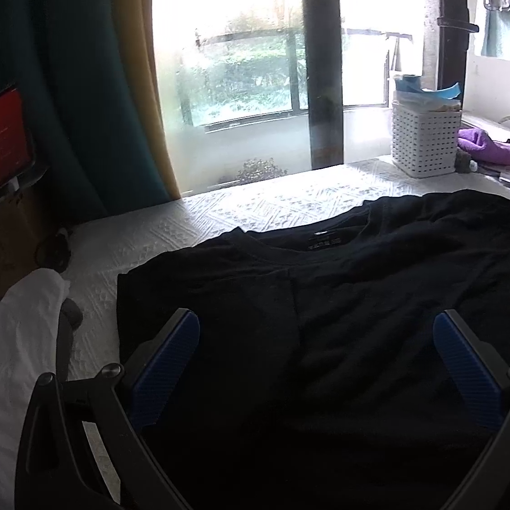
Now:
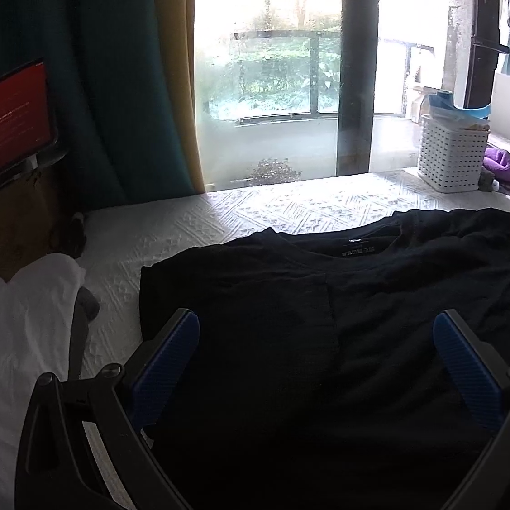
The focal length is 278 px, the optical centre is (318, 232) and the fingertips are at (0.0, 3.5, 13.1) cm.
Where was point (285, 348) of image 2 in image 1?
[249, 344]
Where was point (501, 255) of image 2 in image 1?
[477, 236]
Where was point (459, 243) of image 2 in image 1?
[432, 227]
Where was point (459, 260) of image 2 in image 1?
[431, 245]
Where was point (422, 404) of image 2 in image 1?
[392, 395]
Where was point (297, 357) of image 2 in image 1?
[259, 352]
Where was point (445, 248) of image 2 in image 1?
[417, 234]
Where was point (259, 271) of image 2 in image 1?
[226, 270]
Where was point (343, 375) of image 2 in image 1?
[306, 368]
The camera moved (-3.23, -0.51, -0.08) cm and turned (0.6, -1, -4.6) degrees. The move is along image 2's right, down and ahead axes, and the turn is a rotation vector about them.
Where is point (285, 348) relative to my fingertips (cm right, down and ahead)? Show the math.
Same point in image 1: (249, 344)
Lens distortion: too large to triangulate
Estimated depth ≈ 20.2 cm
Right of the camera ≈ -2.5 cm
Down from the camera ≈ 9.0 cm
From the fingertips = (right, down, depth) − fingertips = (-2.5, 9.0, 20.2) − (0.0, 3.5, 13.1) = (-2.5, 5.5, 7.1) cm
Between the fingers? no
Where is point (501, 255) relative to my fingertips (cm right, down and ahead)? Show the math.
Same point in image 1: (477, 236)
Lens distortion: too large to triangulate
Estimated depth ≈ 28.3 cm
Right of the camera ≈ 22.2 cm
Down from the camera ≈ 2.8 cm
From the fingertips = (right, down, depth) − fingertips = (22.2, 2.8, 28.3) − (0.0, 3.5, 13.1) = (22.2, -0.7, 15.2) cm
Between the fingers? no
